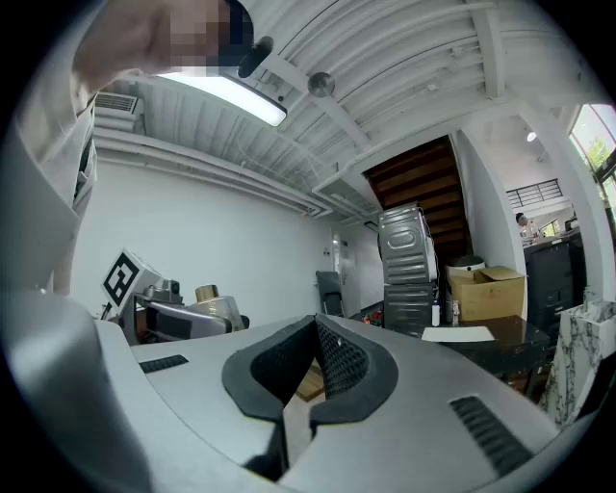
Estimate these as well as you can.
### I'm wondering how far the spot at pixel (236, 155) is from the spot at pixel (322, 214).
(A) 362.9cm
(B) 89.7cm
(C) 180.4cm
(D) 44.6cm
(C)

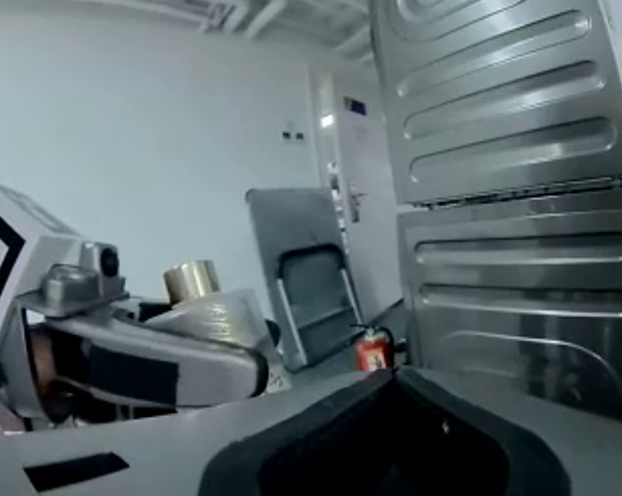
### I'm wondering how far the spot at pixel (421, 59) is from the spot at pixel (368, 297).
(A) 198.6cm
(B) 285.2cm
(A)

